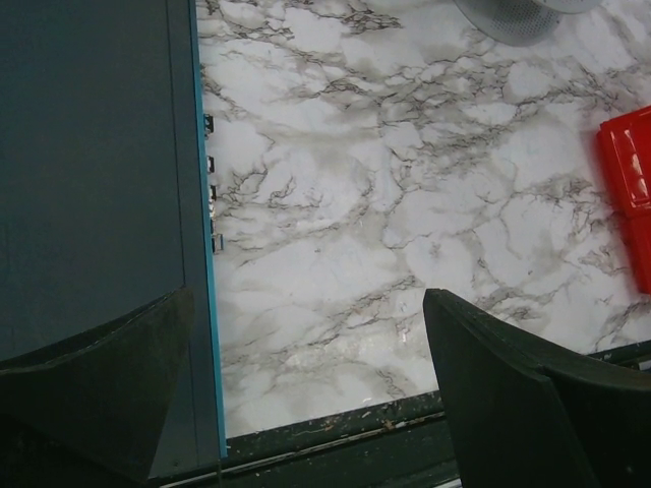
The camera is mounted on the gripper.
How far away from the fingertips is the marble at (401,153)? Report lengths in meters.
0.290
